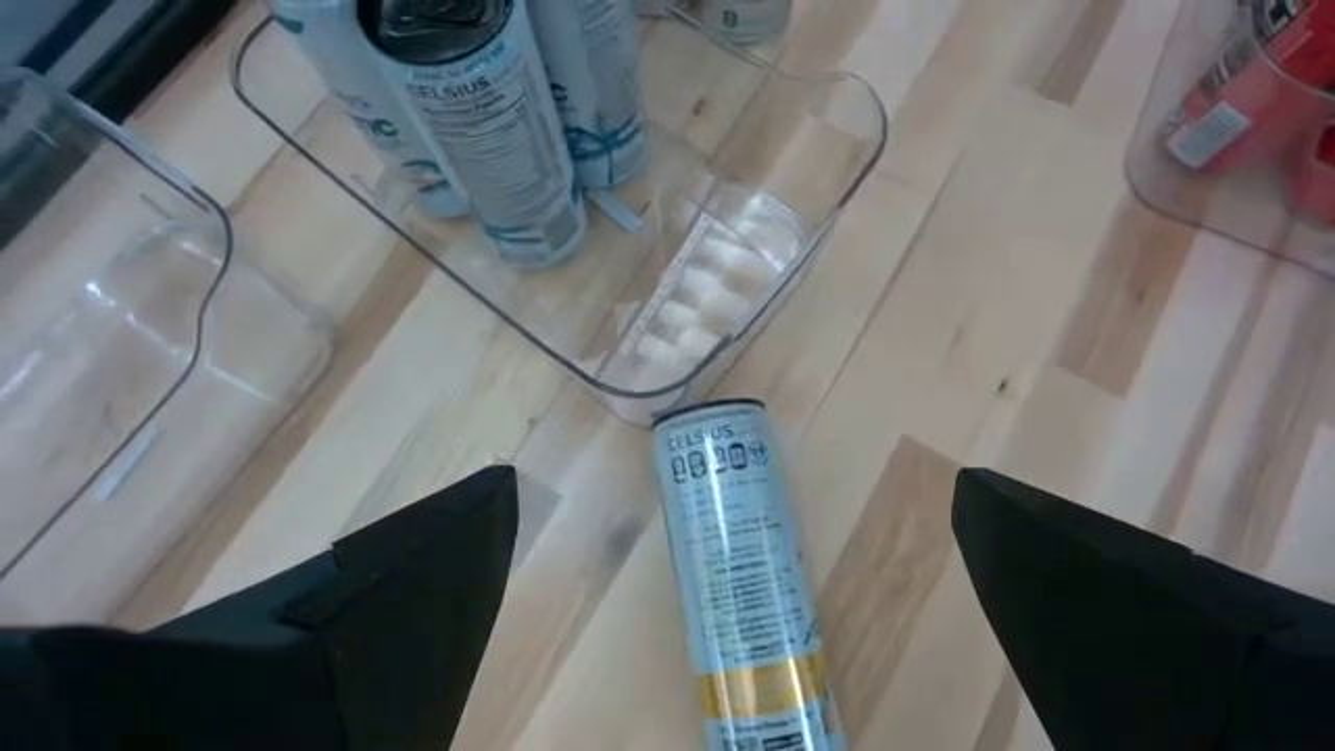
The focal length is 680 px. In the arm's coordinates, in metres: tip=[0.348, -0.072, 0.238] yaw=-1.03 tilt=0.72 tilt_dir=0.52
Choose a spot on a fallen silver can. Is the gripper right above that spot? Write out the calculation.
Fallen silver can: at (735, 564)
Where the gripper would land: (690, 590)
Gap right in the picture ≈ 0.018 m
Gap up in the picture ≈ 0.010 m
Picture right, in the arm's axes = (cos(yaw), sin(yaw)) = (cos(-1.03), sin(-1.03)) = (0.515, -0.857)
Picture up, in the arm's axes = (-sin(yaw), cos(yaw)) = (0.857, 0.515)
Move = gap right × picture right + gap up × picture up = 0.018 × (0.515, -0.857) + 0.010 × (0.857, 0.515) = (0.018, -0.010) m
Target = tip + move = (0.348, -0.072) + (0.018, -0.010) = (0.366, -0.082) m
Length of the move = √(0.018² + (-0.010)²) = 0.021 m
Lined up (within 0.02 m)? 0.021 ≥ 0.02, so no
